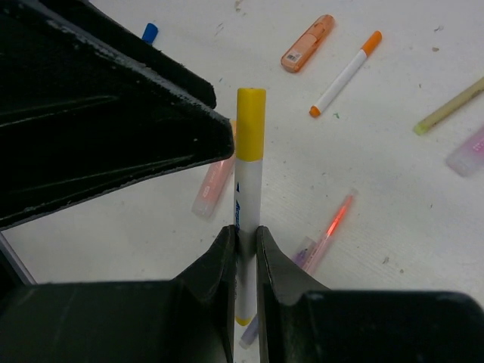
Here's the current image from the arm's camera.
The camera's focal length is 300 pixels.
the orange highlighter located at (295, 58) physical width ... 0.025m.
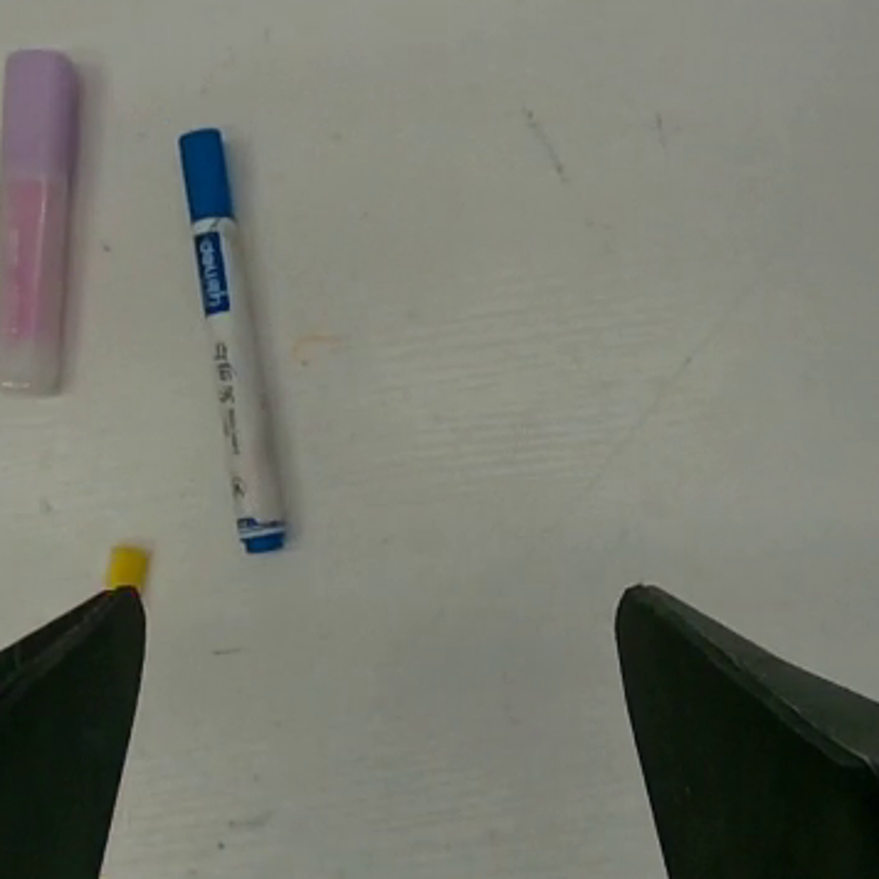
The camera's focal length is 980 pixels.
the pink highlighter physical width ... 0.022m.
